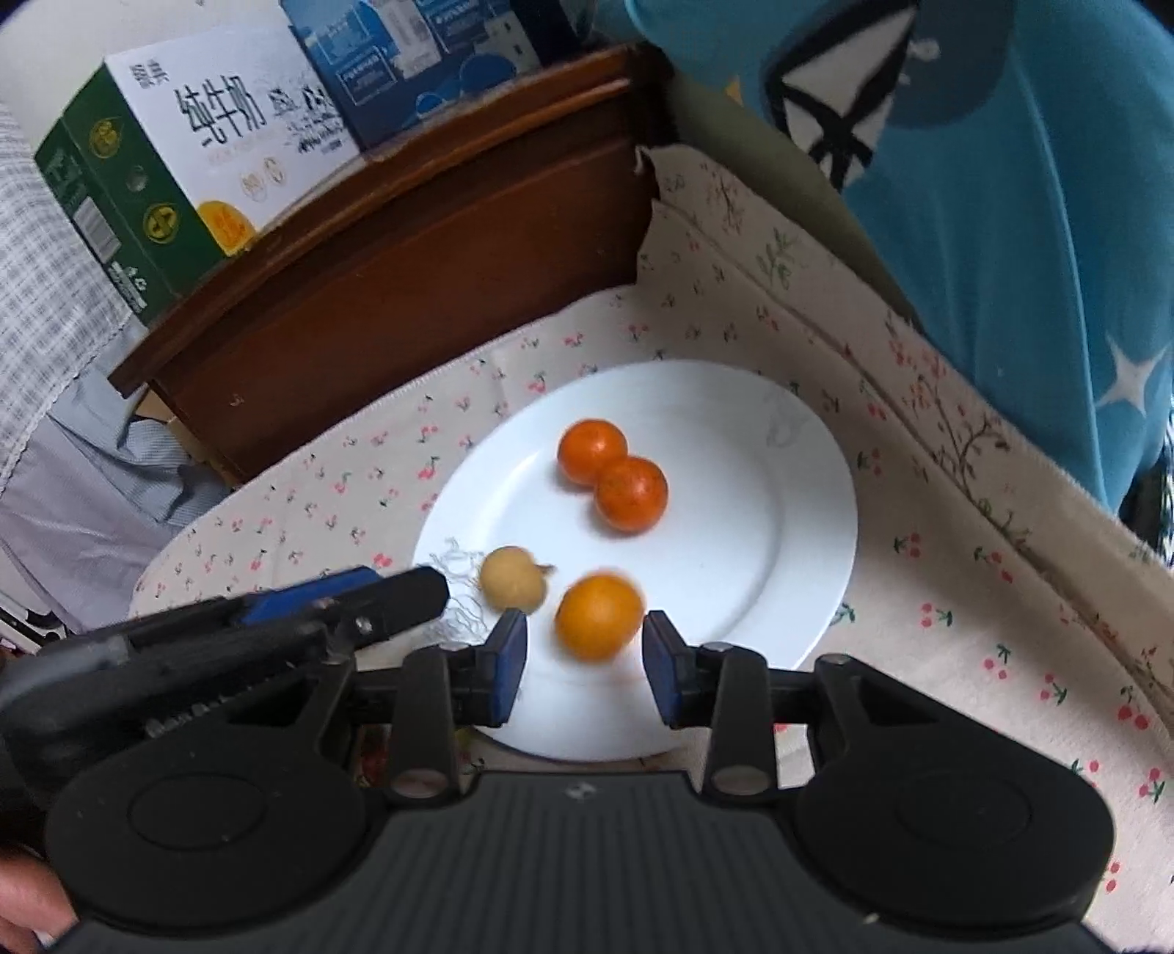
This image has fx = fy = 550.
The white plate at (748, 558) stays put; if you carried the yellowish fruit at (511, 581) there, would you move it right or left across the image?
Right.
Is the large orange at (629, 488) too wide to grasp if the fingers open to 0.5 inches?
Yes.
